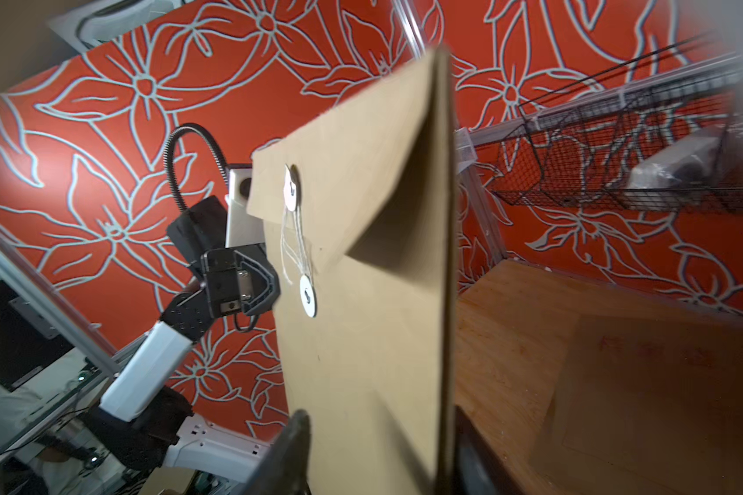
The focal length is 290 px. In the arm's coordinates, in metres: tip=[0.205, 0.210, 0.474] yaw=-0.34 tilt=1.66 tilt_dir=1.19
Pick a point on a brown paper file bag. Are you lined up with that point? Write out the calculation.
Brown paper file bag: pixel (366, 356)
Going straight down, the gripper lands at: (389, 440)
Offset right in the picture ≈ 0.003 m
Offset up in the picture ≈ 0.012 m
Picture right, in the arm's axes = (cos(yaw), sin(yaw)) = (cos(-0.34), sin(-0.34)) = (0.943, -0.333)
Picture up, in the arm's axes = (-sin(yaw), cos(yaw)) = (0.333, 0.943)
Move = offset right · picture right + offset up · picture up = 0.003 · (0.943, -0.333) + 0.012 · (0.333, 0.943) = (0.007, 0.010) m
Target = tip + move = (0.205, 0.210) + (0.007, 0.010) = (0.212, 0.220) m
Length of the move = √(0.007² + 0.010²) = 0.012 m
Lined up (within 0.02 m)? 0.012 < 0.02, so yes
